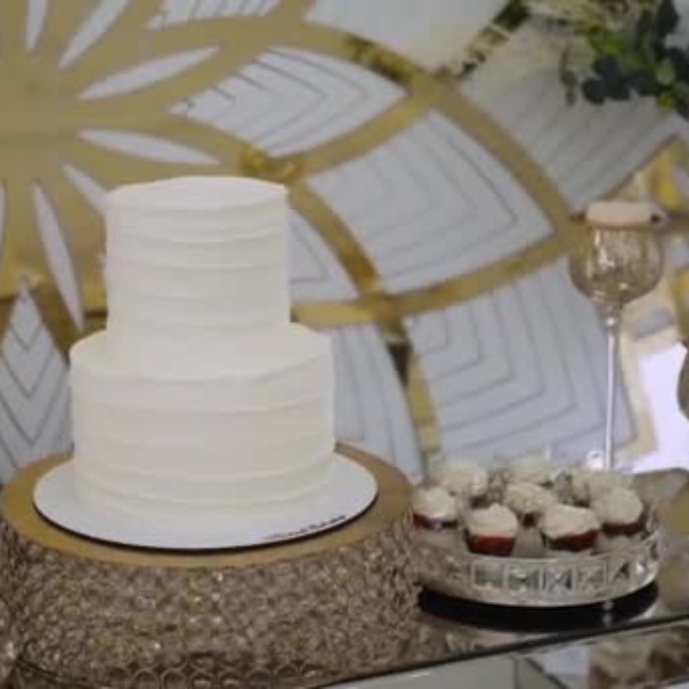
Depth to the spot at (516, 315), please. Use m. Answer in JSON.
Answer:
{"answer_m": 2.87}
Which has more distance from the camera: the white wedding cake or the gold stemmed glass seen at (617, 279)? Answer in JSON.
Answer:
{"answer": "gold stemmed glass"}
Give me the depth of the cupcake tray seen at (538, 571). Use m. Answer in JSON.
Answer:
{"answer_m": 2.33}
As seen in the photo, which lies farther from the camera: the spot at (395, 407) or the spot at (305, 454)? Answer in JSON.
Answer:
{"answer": "spot at (395, 407)"}
